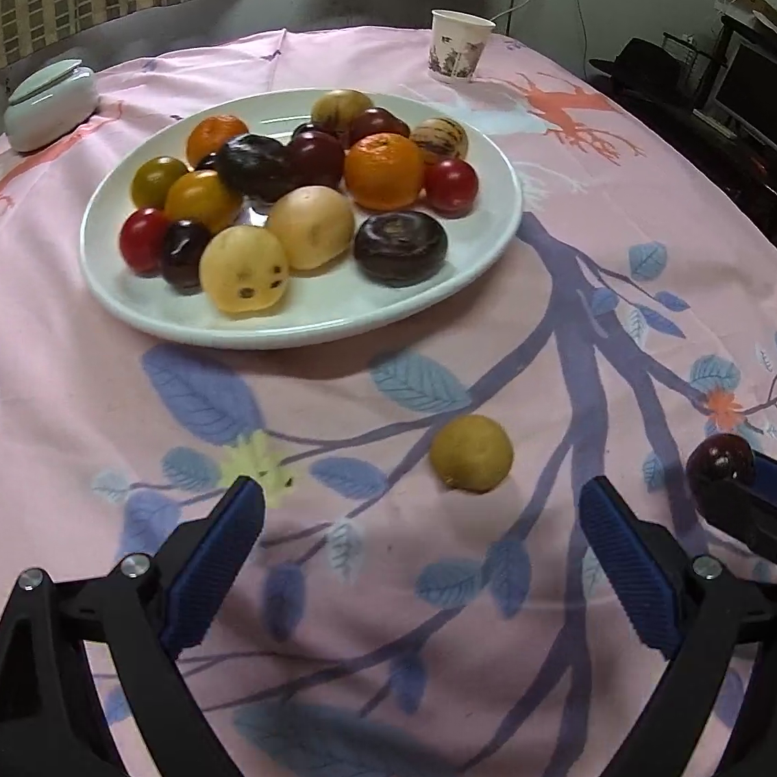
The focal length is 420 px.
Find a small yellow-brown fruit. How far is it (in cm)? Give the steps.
Pixel: (470, 453)
Opposite edges: (440, 480), (504, 429)
Apparent size = sqrt((504 - 440)^2 + (480 - 429)^2) = 82 px
True size ≈ 2.9 cm
Depth = focal length * true size / apparent size = 420 * 2.9 / 82 = 14.9 cm
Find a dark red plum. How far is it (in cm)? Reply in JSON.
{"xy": [720, 462], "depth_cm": 11.9}
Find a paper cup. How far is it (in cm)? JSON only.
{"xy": [458, 46], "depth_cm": 36.4}
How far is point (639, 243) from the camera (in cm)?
24.6
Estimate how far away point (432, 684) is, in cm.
10.6
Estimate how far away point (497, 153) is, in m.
0.241
